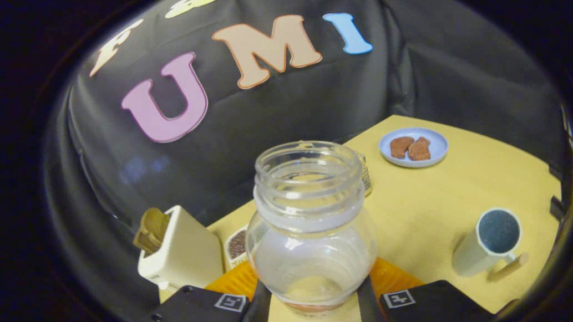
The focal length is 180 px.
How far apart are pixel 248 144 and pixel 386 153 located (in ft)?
1.44

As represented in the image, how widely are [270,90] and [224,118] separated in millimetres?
185

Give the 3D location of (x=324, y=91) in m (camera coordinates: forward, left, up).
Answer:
(0.640, -0.132, 0.311)

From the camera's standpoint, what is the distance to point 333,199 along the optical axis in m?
0.07

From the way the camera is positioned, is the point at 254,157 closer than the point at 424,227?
No

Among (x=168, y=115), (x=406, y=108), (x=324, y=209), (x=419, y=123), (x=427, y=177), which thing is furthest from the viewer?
(x=406, y=108)

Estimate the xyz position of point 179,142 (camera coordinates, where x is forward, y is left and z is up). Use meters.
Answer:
(0.524, 0.355, 0.081)

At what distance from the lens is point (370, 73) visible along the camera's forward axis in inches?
26.55

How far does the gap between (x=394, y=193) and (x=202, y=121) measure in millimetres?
588

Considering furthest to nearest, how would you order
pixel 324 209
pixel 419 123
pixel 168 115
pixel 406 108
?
pixel 406 108 → pixel 419 123 → pixel 168 115 → pixel 324 209

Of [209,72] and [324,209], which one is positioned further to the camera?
[209,72]

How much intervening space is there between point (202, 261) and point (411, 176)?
51.1 cm

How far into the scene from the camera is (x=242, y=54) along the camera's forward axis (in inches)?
19.51

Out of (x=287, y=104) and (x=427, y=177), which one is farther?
(x=287, y=104)

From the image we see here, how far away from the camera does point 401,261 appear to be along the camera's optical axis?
19.9 cm

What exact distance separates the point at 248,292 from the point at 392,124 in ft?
2.58

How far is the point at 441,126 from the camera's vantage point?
51.5cm

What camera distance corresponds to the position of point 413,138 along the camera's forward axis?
470 mm

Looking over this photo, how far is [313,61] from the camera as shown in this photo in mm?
586

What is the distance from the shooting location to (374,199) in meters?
0.35

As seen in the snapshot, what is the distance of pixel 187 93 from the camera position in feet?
1.58

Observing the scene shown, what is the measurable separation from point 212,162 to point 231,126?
0.15m

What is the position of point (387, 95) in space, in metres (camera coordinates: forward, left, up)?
(0.735, -0.469, 0.388)
